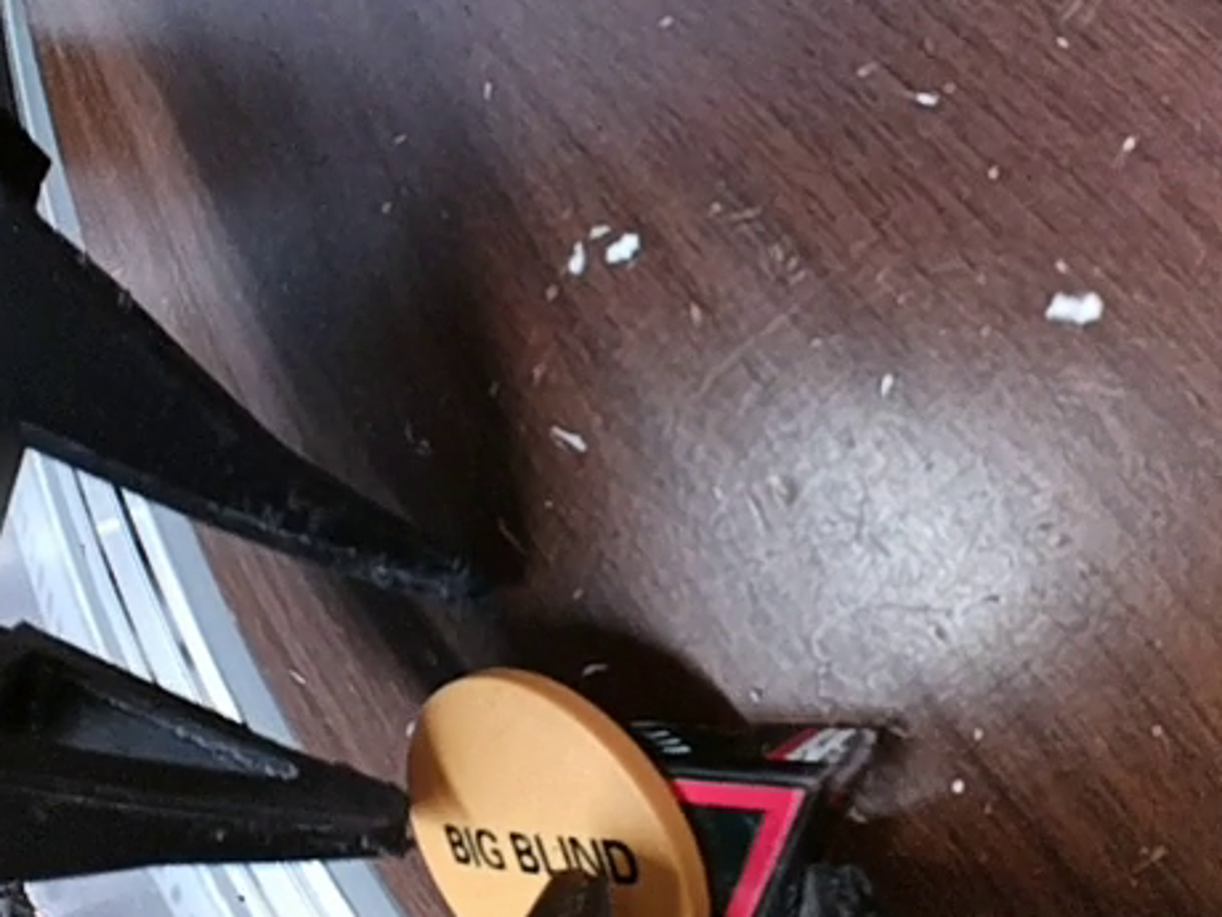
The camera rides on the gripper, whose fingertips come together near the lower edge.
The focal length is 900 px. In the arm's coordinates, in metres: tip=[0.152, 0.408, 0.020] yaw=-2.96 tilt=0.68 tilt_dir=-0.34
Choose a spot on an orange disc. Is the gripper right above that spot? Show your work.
Orange disc: at (529, 782)
Where the gripper would land: (706, 908)
Gap right in the image: about -0.021 m
Gap up in the image: about 0.014 m
Image right, in the arm's axes = (cos(yaw), sin(yaw)) = (cos(-2.96), sin(-2.96)) = (-0.984, -0.181)
Image up, in the arm's axes = (-sin(yaw), cos(yaw)) = (0.181, -0.984)
Move = gap right * image right + gap up * image up = -0.021 * (-0.984, -0.181) + 0.014 * (0.181, -0.984) = (0.023, -0.010) m
Goal = tip + move = (0.152, 0.408) + (0.023, -0.010) = (0.175, 0.398) m
Length of the move = sqrt(0.023^2 + (-0.010)^2) = 0.025 m
Lined up (within 0.02 m)? 0.025 >= 0.02, so no
